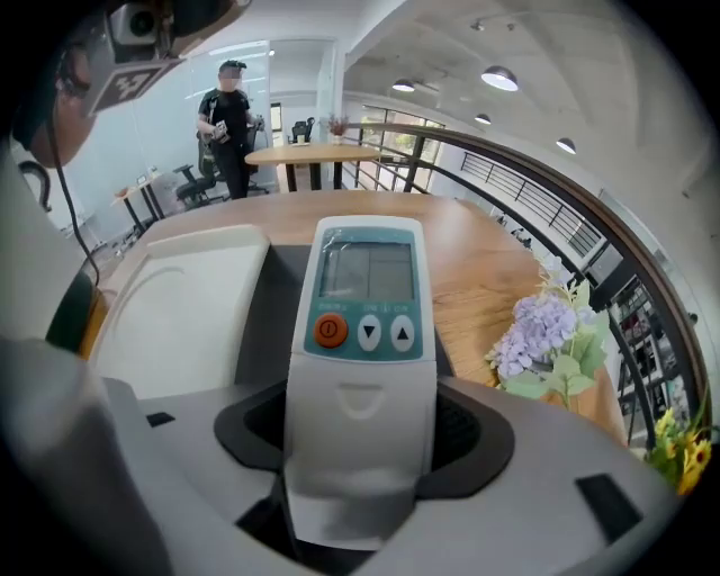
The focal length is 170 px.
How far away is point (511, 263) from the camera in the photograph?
0.948 feet

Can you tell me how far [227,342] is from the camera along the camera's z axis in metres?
0.076

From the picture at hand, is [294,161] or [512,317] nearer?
[512,317]

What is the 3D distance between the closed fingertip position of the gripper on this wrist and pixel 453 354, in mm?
122

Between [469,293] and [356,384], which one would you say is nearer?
[356,384]

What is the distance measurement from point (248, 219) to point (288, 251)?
242 millimetres

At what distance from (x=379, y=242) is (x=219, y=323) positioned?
10.5cm

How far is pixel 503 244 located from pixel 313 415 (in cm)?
49.0

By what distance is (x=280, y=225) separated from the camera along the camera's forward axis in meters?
0.286

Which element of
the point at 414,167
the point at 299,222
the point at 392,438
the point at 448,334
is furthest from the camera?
the point at 414,167

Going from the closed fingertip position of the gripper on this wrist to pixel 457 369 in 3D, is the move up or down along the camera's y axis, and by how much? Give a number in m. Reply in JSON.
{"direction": "down", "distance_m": 0.031}

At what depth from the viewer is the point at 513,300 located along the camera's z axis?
0.726 feet

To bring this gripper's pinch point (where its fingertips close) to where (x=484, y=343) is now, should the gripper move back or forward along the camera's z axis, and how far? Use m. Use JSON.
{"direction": "forward", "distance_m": 0.065}

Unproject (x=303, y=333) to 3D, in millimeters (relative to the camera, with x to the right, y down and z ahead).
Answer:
(-27, 22, 78)

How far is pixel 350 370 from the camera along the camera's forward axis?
7.1 centimetres

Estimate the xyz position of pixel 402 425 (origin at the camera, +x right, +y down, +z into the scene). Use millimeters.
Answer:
(19, 61, 62)

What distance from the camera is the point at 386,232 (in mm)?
92

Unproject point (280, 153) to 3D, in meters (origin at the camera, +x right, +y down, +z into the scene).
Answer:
(-0.514, -0.879, 0.874)

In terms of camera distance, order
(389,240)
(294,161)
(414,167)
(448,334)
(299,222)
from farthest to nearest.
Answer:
(414,167) > (294,161) > (299,222) > (448,334) > (389,240)

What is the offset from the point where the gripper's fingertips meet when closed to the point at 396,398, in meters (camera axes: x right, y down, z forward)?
(0.023, -0.004, -0.040)

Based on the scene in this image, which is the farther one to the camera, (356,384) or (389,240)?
(389,240)

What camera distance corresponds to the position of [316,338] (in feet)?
0.248

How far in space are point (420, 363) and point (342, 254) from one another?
6.7 cm

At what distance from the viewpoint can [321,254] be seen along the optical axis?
0.092m

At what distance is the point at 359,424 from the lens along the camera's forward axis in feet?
0.206

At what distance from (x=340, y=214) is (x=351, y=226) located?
10.37 inches

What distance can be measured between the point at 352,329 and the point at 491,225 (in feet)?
1.762
